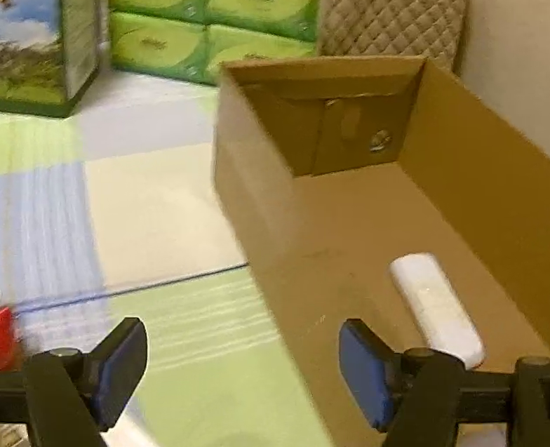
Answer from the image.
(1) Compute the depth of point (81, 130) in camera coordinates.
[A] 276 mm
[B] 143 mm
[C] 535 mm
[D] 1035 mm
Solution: [C]
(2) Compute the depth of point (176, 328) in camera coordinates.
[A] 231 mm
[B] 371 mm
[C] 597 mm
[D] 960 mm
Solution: [B]
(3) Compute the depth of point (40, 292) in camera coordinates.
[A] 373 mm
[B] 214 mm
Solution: [A]
